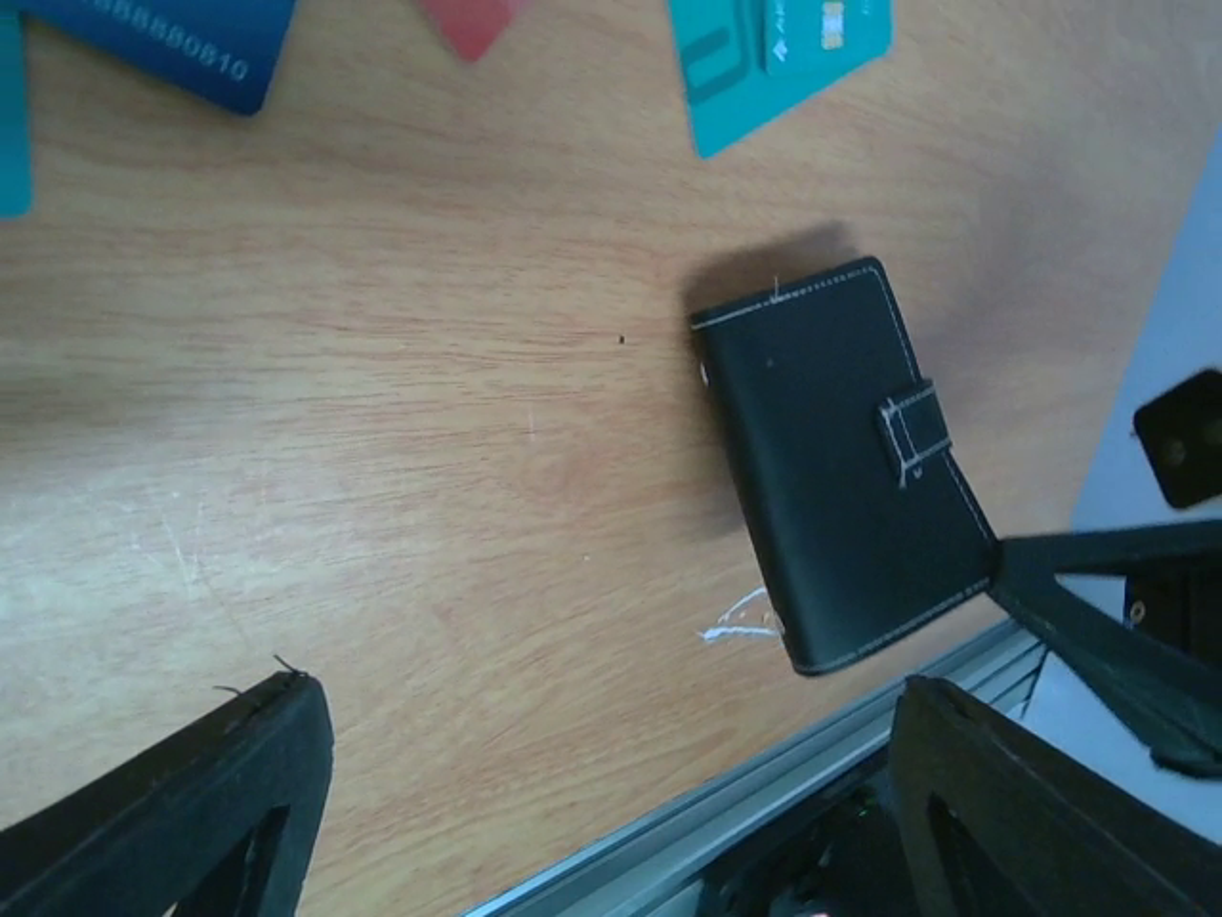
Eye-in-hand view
Question: How much does the card holder at pixel (871,535) measure along its longest side (cm)? Roughly is fine. Reply in plain English.
Answer: My estimate is 10 cm.

Question: Who's farther from the camera here, the teal card at pixel (736,96) or the red card at pixel (482,27)? Reply in plain English.
Answer: It would be the teal card.

